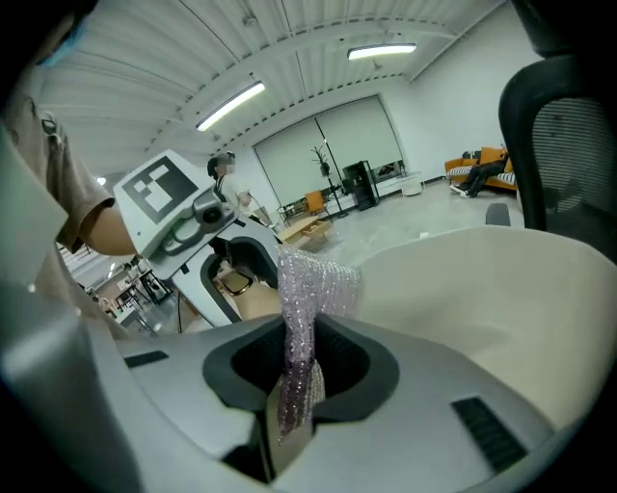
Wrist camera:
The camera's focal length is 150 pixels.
Does the spot at pixel (420, 241) lie farther from the camera than the spot at pixel (267, 122)? No
What's the range from the camera to the spot at pixel (245, 148)? [feet] A rough figure will do. Number only. 11
Given the spot at pixel (195, 251) and the spot at pixel (355, 111), return the one farther from the camera. spot at pixel (355, 111)
How far does the spot at pixel (245, 162) lie from the point of view of this shot? [feet] A rough figure will do. Number only. 11
distance from the spot at pixel (245, 162) to the spot at pixel (420, 241)? [feet] A rough figure will do. Number only. 14
Is the camera more than 0.2 feet away from the spot at pixel (248, 290)? Yes
